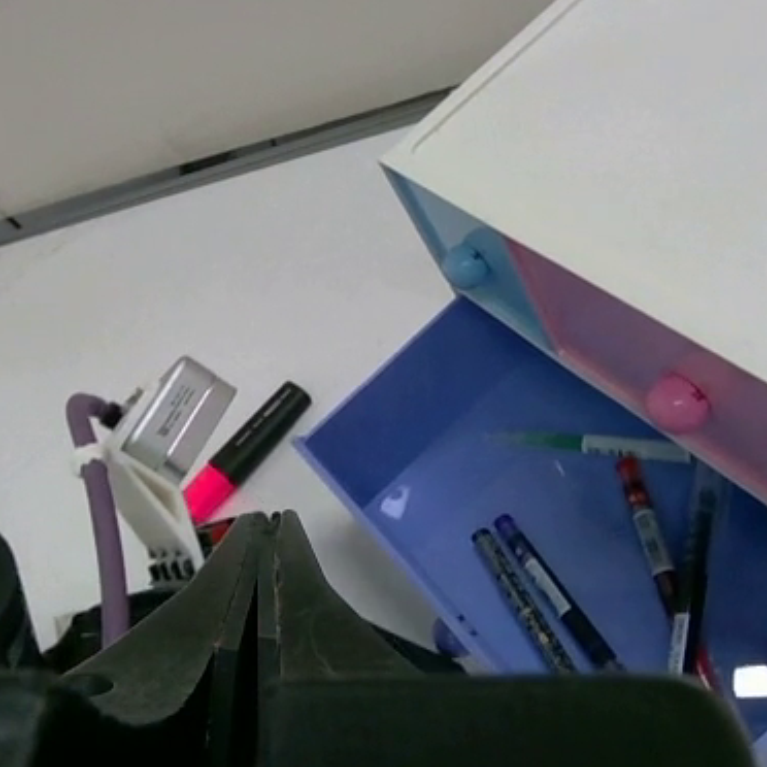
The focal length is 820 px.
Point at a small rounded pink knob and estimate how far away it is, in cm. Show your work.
Position in the image: (677, 407)
Edges: (654, 384), (698, 428)
Size in pixels = sqrt((698 - 654)**2 + (428 - 384)**2) = 62 px
Physical size ~ 1.9 cm
Depth = focal length * physical size / size in pixels = 820 * 1.9 / 62 = 25.1 cm
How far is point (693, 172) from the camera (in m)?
0.252
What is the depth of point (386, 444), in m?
0.421
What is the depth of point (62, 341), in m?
0.707
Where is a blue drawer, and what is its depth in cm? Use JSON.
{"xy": [411, 450], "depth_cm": 43.2}
